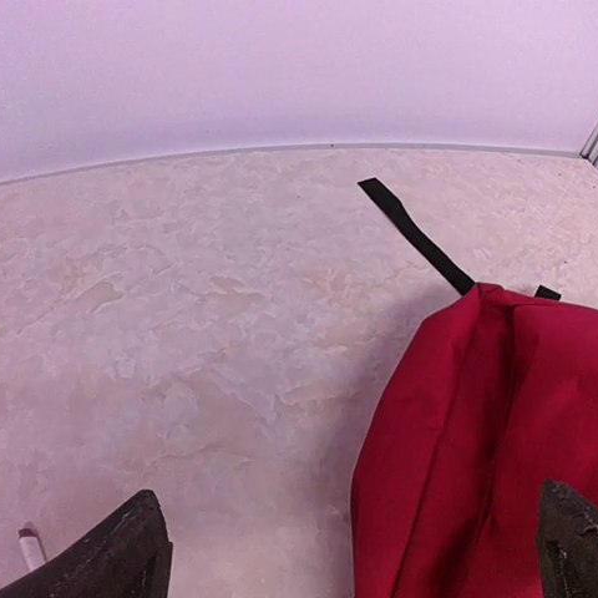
Is the bag @ (515, 391) to the gripper's left or to its right?
=> right
Robot, how far forward along the gripper's pointing direction is the bag @ (515, 391) from your fingertips?
=> approx. 14.1 cm
What lateral offset do the fingertips have to make up to be aligned with the black strap @ (374, 187)?
=> 3.3 cm to the right
Would the black strap @ (374, 187) remain out ahead of the end effector after it moves 80 cm forward? Answer yes or no.
=> no
